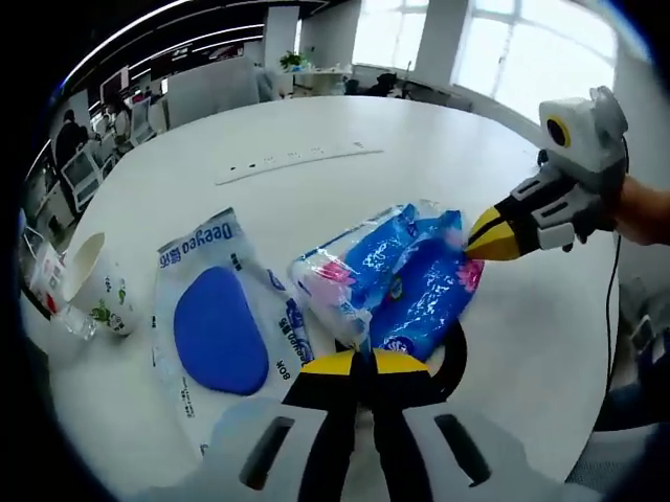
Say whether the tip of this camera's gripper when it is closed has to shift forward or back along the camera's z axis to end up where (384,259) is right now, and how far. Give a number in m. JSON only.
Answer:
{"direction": "forward", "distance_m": 0.029}

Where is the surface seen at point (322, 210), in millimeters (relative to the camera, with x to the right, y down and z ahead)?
(-38, -53, 246)

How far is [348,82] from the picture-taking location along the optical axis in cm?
183.9

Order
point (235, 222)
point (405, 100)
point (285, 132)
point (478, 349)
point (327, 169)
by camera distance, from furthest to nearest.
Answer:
point (405, 100), point (285, 132), point (327, 169), point (235, 222), point (478, 349)

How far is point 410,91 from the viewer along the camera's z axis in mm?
2034

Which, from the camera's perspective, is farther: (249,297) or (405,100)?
(405,100)

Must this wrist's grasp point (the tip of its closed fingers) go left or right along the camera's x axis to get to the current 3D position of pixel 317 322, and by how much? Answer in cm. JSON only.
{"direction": "left", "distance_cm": 2.7}

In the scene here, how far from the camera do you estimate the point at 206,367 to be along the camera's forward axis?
116mm

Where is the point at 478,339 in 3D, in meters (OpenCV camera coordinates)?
(0.109, 0.073, 0.166)

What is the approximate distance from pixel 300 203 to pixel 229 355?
0.183 metres

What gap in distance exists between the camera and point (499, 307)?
0.620 ft

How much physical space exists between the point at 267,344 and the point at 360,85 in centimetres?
270.1

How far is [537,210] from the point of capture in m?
0.129

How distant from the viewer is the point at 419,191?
29.8 centimetres

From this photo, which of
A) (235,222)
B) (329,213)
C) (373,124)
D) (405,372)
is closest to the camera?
(405,372)

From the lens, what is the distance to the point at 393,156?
1.199 feet

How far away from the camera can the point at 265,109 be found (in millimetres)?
552

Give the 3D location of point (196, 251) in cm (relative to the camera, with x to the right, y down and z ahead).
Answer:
(-15.2, -0.6, 17.0)

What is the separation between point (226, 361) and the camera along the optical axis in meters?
0.123

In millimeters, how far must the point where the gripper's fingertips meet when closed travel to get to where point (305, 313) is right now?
56

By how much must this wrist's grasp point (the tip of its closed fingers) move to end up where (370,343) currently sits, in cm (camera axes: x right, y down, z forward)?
(1.0, -0.3, -0.8)

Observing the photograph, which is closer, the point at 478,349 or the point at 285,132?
the point at 478,349

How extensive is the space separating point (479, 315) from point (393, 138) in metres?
0.403

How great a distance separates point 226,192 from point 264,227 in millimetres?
100

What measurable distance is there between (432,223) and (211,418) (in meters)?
0.223

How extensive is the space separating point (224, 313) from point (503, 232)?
22.4 cm

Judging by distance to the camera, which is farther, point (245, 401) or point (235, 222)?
point (235, 222)
